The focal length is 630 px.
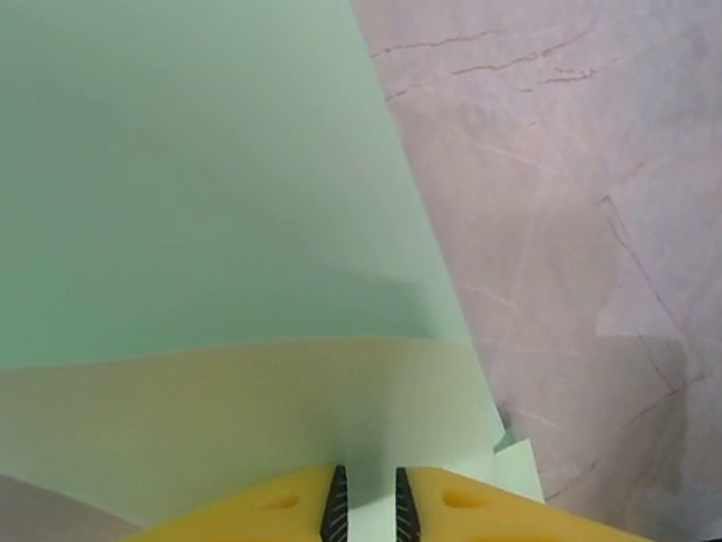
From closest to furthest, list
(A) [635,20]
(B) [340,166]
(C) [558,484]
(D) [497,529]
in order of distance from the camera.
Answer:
(D) [497,529], (B) [340,166], (A) [635,20], (C) [558,484]

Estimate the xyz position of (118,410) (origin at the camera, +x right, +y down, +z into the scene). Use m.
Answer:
(-0.033, 0.019, 0.086)

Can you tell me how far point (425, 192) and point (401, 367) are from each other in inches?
1.14

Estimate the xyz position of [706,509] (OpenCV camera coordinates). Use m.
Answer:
(0.089, 0.061, 0.162)

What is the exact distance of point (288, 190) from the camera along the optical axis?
8.9 cm

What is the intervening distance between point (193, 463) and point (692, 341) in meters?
0.112

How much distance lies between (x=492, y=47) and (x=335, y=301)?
1.87 inches

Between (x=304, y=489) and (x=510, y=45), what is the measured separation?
0.243ft

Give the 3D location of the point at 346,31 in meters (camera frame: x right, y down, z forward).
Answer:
(-0.002, -0.034, 0.088)

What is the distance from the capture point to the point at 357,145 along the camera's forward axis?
9.2 cm

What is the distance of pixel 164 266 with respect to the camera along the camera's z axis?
84mm

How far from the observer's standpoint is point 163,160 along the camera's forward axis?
0.080 metres

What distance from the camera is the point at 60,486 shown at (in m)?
0.085

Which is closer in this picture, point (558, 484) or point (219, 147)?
point (219, 147)

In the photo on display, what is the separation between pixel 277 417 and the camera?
0.097 meters

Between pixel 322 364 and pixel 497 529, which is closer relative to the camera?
pixel 497 529

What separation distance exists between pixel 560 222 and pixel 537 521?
6.0 centimetres

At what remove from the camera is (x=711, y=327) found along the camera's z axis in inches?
5.68

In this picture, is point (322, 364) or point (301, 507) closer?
point (301, 507)

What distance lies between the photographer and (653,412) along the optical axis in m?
0.142

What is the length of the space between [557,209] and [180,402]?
0.072 meters

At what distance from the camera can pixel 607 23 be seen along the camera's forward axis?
0.109 metres

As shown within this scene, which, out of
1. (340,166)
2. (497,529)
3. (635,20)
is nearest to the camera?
(497,529)
